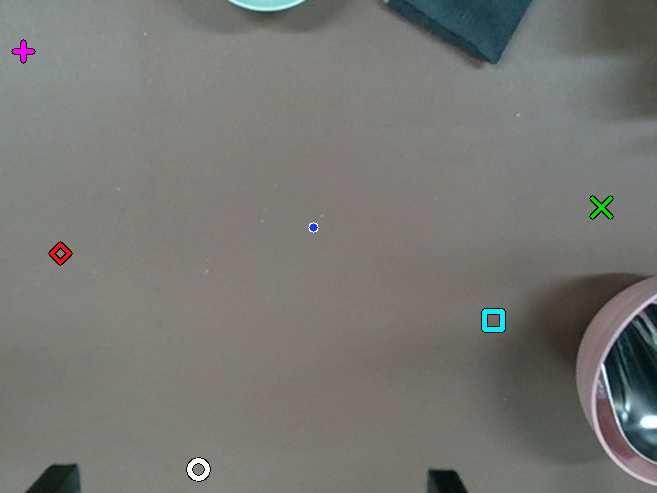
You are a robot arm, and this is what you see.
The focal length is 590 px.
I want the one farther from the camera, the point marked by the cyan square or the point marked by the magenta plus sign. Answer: That would be the point marked by the cyan square.
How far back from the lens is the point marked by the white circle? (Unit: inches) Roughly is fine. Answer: That's 23 in.
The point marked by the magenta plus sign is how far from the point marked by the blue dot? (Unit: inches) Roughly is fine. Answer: Best guess: 11 in.
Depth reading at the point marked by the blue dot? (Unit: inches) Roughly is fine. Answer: It's about 21 in away.
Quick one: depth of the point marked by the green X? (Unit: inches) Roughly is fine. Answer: Around 22 in.
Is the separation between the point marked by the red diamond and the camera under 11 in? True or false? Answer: false
